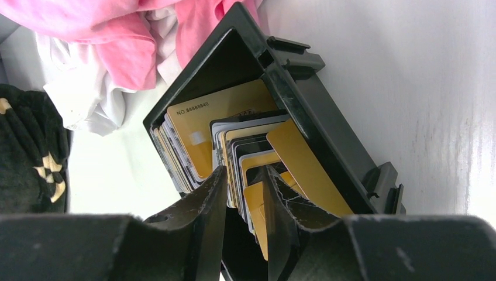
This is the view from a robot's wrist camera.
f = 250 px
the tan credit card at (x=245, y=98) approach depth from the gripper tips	2.8 inches
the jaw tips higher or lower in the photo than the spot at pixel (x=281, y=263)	higher
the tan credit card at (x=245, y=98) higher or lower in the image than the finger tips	higher
